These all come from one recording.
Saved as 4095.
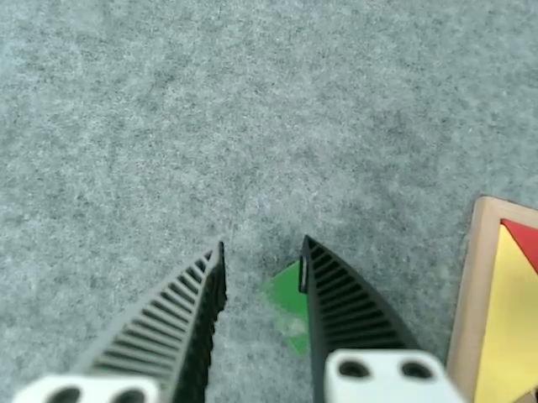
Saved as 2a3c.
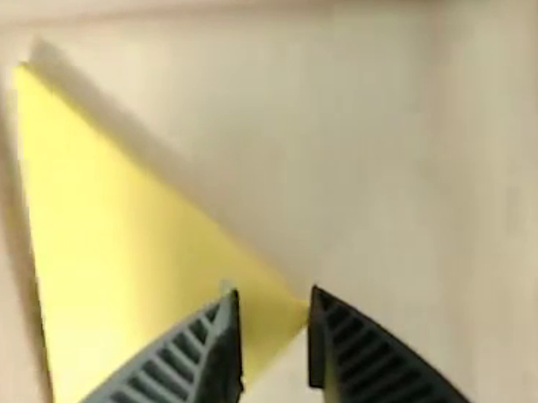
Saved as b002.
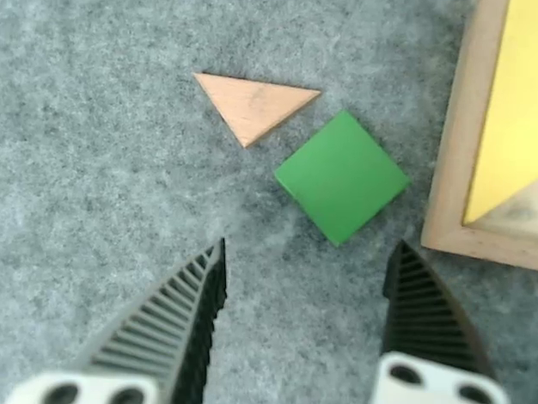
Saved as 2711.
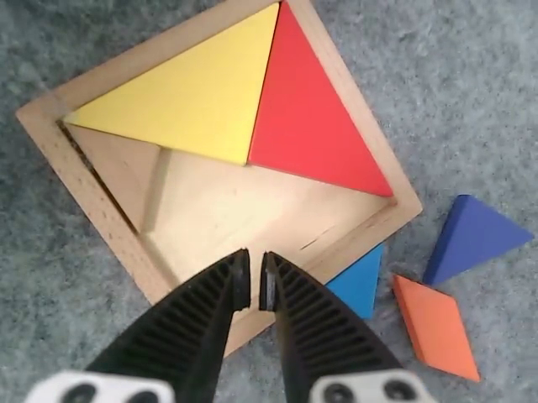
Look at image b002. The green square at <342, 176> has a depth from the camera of 14.2 cm.
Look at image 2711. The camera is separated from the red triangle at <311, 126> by 16.2 cm.
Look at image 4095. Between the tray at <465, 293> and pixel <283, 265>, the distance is 8.5 cm.
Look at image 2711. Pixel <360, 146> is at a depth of 16.9 cm.
